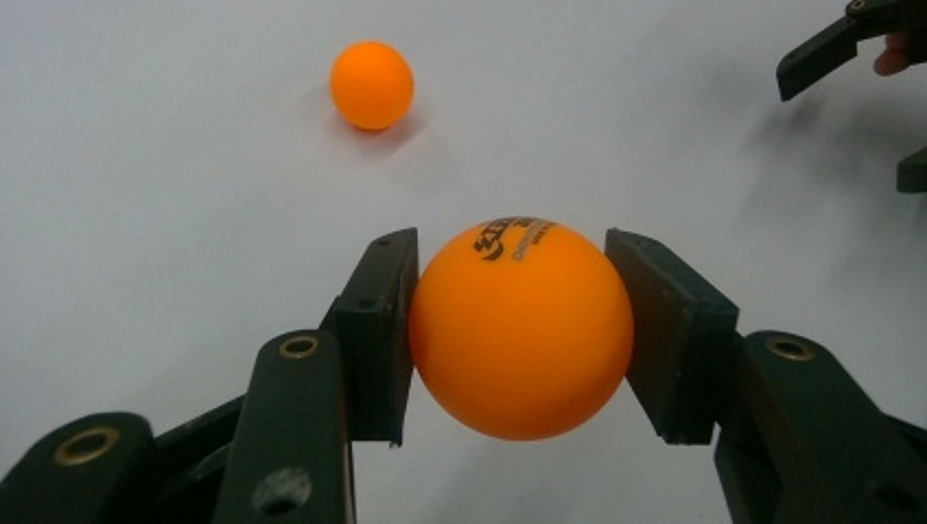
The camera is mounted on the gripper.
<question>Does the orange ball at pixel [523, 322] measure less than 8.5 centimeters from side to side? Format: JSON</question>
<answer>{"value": true}</answer>
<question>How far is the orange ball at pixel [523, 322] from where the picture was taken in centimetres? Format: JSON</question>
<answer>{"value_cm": 7.8}</answer>
